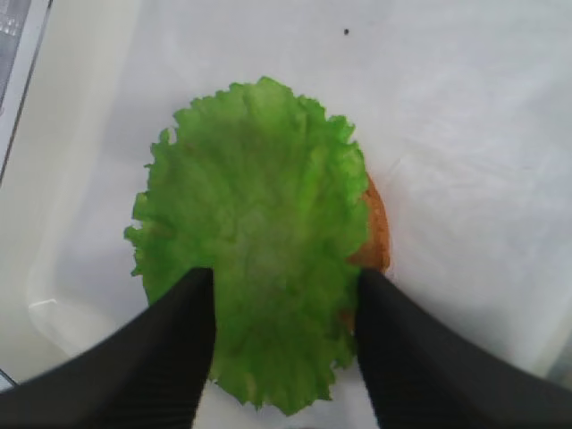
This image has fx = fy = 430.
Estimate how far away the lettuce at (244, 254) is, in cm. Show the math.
Real span ≈ 11.2 cm
Opposite edges: (226, 391), (268, 78)
Apparent span = √((268 − 226)² + (391 − 78)²) = 316 px
Depth = focal length × real span / apparent span = 430 × 11.2 / 316 = 15.2 cm
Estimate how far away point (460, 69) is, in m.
0.15
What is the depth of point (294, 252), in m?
0.15
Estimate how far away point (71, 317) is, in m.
0.22
